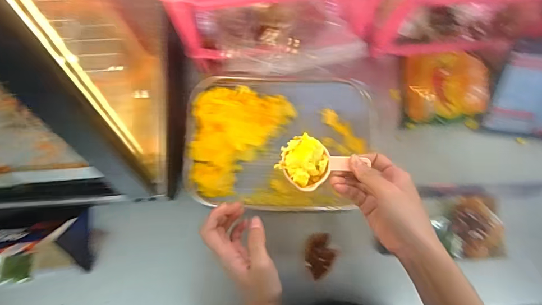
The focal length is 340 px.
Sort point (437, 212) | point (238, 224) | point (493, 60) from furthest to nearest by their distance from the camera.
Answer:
1. point (493, 60)
2. point (437, 212)
3. point (238, 224)

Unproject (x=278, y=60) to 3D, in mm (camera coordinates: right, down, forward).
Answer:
(12, -148, 541)

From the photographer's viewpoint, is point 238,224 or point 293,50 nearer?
point 238,224

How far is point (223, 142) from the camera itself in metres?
0.53

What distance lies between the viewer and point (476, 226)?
0.50 meters

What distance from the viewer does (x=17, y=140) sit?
44.7cm

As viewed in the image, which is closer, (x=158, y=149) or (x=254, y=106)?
(x=158, y=149)

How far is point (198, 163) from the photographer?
0.53 meters

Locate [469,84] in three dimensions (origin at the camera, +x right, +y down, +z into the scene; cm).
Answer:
(32.3, -11.0, 54.6)

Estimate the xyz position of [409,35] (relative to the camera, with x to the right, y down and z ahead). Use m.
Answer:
(0.233, -0.196, 0.563)

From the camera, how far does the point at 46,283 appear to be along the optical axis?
1.655 feet

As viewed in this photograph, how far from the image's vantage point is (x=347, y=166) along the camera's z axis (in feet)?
1.25

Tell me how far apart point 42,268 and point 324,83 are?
1.730 ft

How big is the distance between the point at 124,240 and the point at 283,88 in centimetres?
38.9

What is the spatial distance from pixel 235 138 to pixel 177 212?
24.1 cm

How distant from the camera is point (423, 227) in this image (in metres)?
0.35

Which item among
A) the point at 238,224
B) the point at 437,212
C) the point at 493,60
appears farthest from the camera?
the point at 493,60

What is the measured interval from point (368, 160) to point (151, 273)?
0.47 metres

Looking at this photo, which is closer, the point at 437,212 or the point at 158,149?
the point at 158,149

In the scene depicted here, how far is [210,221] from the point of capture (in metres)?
0.38

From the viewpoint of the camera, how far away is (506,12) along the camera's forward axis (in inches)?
24.83

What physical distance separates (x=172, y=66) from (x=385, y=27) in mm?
362

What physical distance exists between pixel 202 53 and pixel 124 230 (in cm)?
34.0
